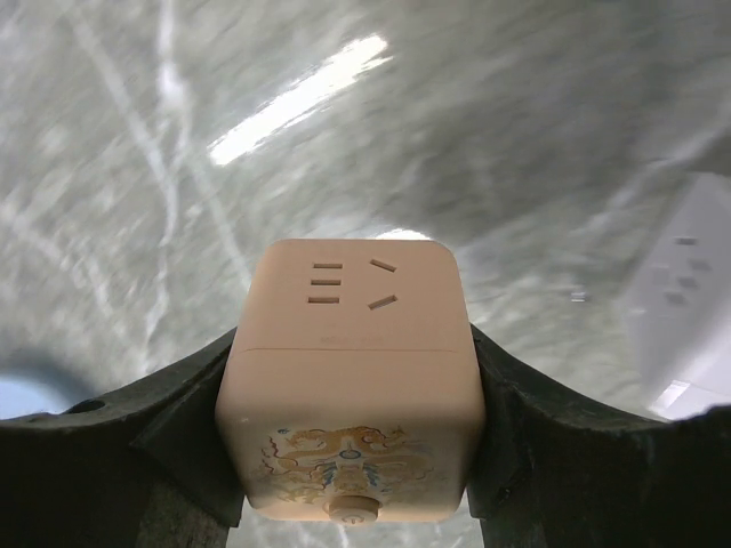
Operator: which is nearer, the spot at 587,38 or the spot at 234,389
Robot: the spot at 234,389
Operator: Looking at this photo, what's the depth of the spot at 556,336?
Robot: 19.8 cm
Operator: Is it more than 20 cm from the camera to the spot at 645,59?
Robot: no
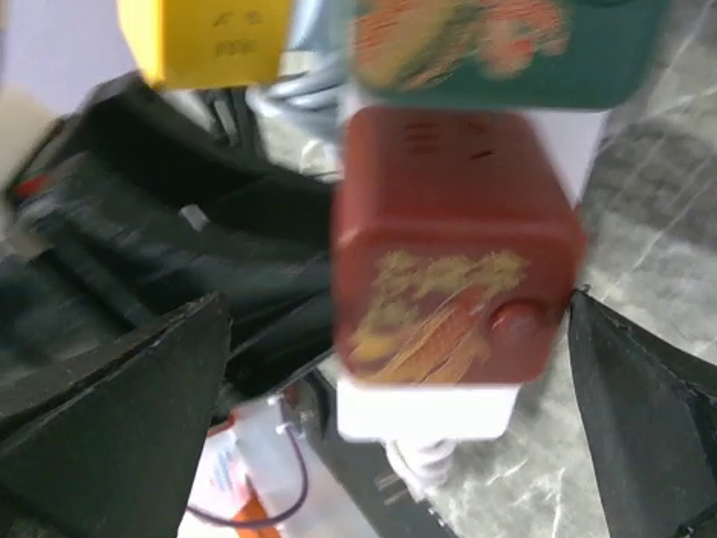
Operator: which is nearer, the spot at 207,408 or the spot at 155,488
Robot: the spot at 155,488
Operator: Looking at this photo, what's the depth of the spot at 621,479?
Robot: 10.6 cm
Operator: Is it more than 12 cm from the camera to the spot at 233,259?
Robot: yes
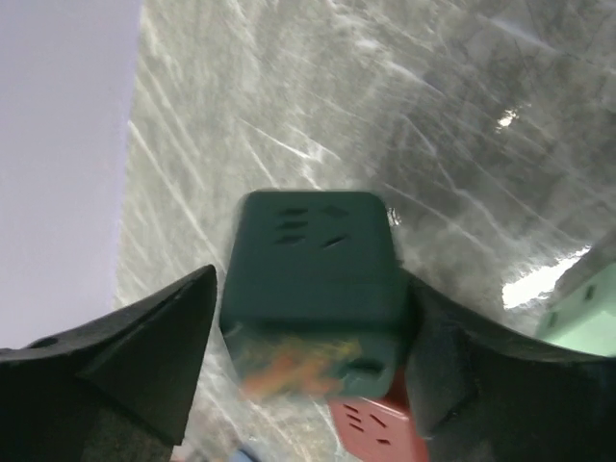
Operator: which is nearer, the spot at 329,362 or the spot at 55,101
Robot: the spot at 329,362
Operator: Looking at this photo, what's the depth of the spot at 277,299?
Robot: 10.5 cm
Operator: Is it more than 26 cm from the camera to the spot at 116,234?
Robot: yes
